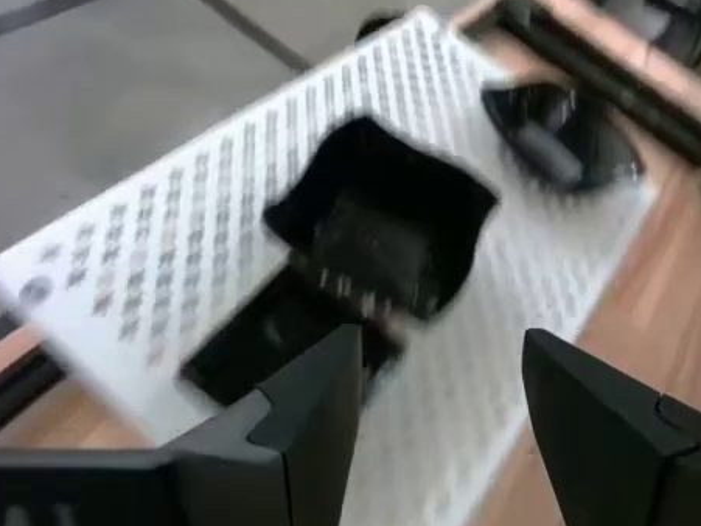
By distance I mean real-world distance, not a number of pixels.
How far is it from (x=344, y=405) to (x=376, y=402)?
0.177 metres

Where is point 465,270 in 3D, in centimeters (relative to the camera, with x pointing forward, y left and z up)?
(25.8, -6.0, -0.4)

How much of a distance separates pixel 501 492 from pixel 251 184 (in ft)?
0.959

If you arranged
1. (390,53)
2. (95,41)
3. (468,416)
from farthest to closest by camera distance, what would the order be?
(95,41)
(390,53)
(468,416)

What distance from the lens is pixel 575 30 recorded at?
72.7cm

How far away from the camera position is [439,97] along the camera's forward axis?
39.2 cm

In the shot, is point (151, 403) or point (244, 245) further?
point (244, 245)

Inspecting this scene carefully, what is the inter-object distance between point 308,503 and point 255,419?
0.013m

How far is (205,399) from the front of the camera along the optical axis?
0.222 m

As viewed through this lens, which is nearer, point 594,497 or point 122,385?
point 594,497

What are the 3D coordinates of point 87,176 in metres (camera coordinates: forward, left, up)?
(1.498, 0.731, 0.242)

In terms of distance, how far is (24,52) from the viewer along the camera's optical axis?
5.580 ft

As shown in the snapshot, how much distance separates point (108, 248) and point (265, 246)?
2.97 inches

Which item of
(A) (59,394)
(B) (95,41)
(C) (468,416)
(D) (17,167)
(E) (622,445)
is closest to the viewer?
(E) (622,445)

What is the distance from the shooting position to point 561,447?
8.4cm

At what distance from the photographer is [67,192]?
146.2 cm

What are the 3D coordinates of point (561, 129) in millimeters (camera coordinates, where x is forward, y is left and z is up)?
(363, -159, 100)

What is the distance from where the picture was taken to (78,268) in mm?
253

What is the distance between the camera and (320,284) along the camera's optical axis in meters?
0.251

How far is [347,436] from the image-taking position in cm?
8.8

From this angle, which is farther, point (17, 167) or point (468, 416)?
point (17, 167)

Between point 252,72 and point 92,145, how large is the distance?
608 millimetres

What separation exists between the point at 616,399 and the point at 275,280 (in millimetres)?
197
